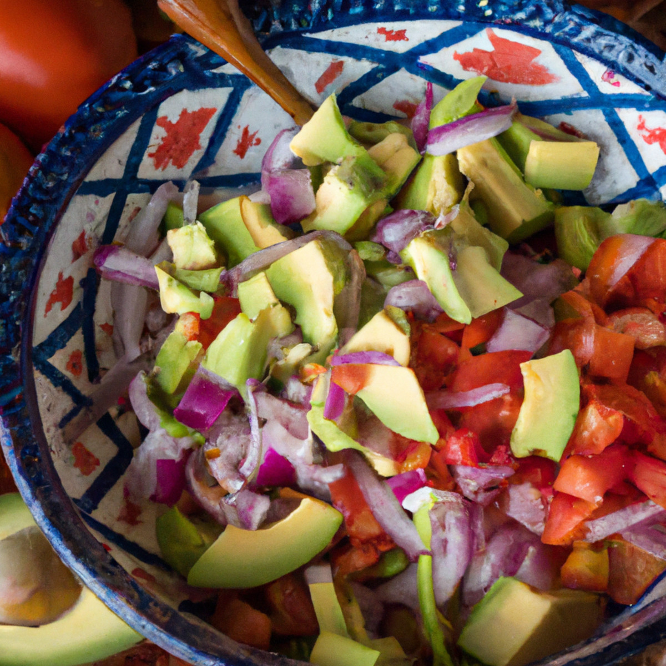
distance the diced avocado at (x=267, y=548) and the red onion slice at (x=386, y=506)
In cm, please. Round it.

4

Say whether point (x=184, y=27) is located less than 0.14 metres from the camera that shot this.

no

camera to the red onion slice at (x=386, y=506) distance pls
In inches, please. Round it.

11

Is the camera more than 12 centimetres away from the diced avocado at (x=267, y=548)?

yes

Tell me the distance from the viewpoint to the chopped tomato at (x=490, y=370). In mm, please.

285

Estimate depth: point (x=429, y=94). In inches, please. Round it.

13

